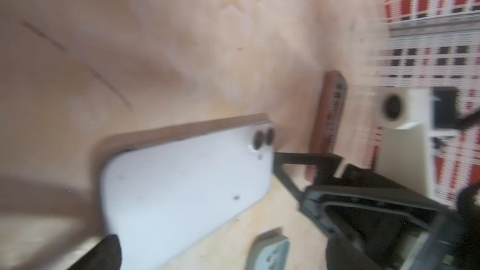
pointing at the white phone at pixel column 176, row 187: required horizontal and vertical move Answer: Left: 2.7 cm, then up: 0.1 cm.
Tell me whether the jaws would still fall short of the white phone at pixel column 176, row 187 once pushed 9 cm along their axis. Answer: No.
